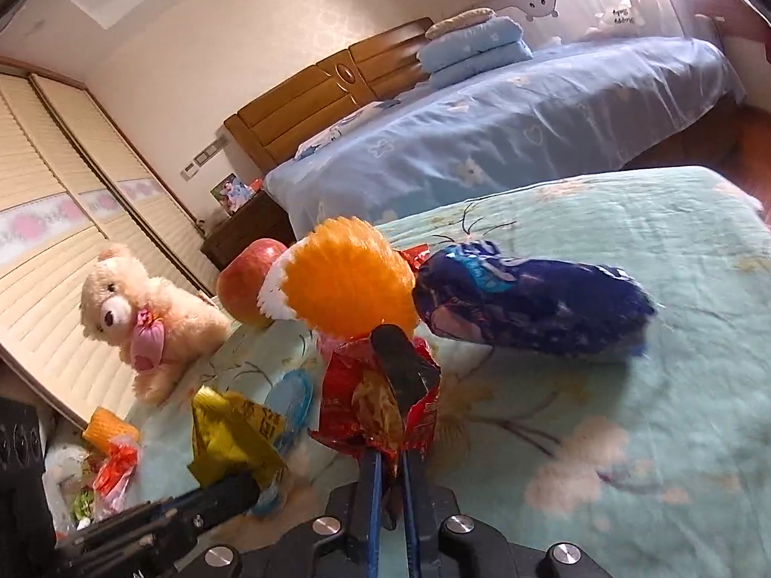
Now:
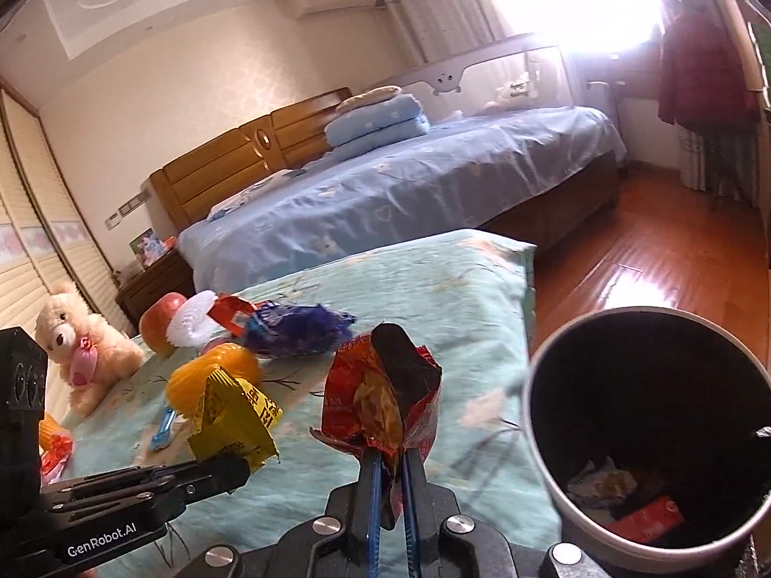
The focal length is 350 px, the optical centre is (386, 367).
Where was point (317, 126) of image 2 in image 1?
[401, 58]
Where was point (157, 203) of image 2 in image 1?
[236, 148]
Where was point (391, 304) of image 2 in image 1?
[677, 278]
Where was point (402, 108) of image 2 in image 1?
[501, 31]
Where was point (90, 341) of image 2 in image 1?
[151, 315]
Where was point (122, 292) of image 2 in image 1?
[208, 241]
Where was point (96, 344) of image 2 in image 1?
[160, 317]
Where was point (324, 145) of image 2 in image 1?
[414, 76]
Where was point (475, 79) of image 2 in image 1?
[568, 4]
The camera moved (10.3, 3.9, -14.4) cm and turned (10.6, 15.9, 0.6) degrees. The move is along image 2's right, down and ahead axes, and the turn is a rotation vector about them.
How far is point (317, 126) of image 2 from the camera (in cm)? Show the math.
Same point in image 1: (401, 58)
Lens distortion: too large to triangulate
Depth by eye ~ 229.9 cm
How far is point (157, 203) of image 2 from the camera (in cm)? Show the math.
Same point in image 1: (236, 148)
Lens distortion: too large to triangulate
Depth by eye ~ 191.8 cm
